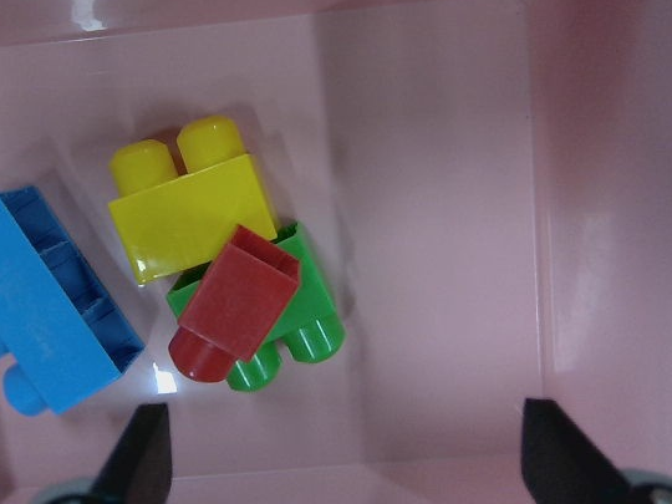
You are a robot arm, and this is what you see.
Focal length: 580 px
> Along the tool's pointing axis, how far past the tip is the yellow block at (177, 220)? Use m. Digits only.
0.078
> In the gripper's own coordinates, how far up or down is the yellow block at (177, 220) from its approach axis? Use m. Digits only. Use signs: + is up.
0.043
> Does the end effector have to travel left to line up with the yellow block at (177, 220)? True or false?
true
